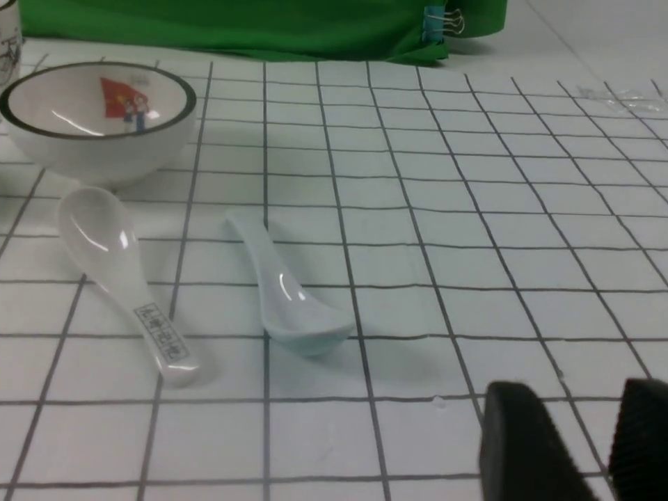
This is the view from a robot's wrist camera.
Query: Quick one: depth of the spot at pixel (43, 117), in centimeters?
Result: 42.2 centimeters.
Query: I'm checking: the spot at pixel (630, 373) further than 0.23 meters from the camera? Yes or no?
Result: Yes.
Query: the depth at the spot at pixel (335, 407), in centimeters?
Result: 29.8 centimeters.
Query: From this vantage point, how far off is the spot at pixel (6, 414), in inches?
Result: 11.0 inches.
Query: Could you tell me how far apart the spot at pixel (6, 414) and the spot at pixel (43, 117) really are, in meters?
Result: 0.219 meters.
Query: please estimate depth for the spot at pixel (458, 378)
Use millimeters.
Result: 319 millimeters.
